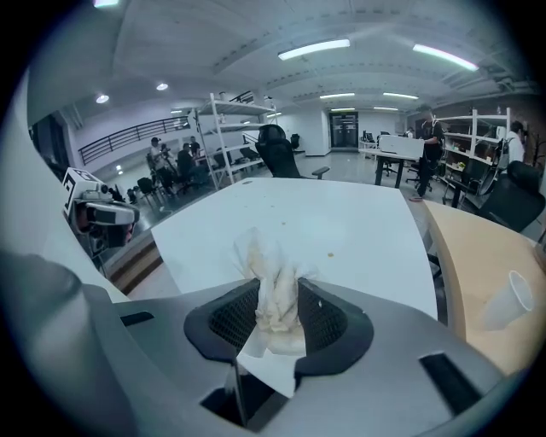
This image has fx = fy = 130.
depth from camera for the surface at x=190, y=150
About 117.7 in from the camera.

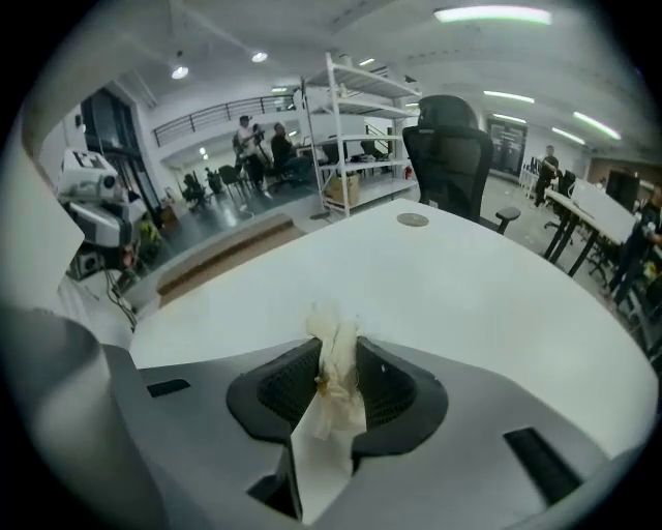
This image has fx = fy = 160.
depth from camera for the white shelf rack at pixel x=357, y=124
About 132.9 in from the camera.

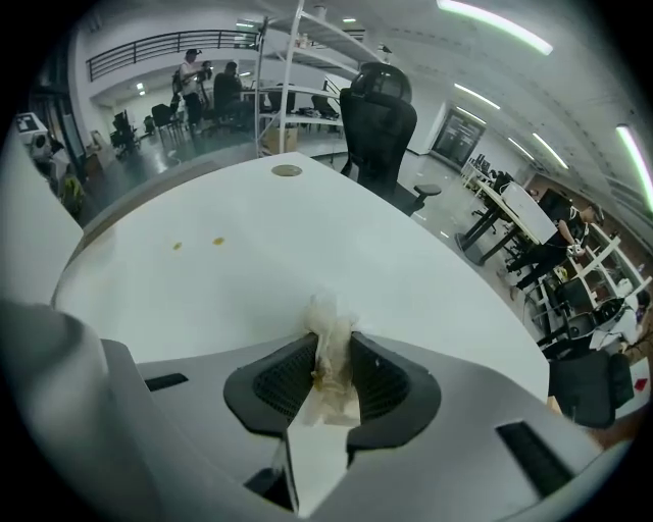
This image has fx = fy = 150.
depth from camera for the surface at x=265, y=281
About 5.4 in from the camera.

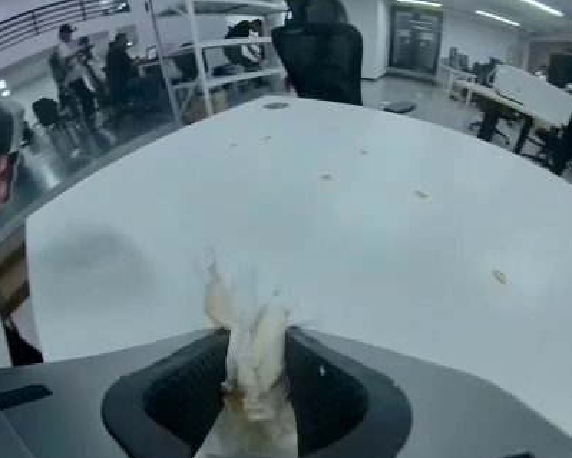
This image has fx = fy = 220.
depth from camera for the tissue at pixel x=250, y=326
About 4.3 in from the camera.

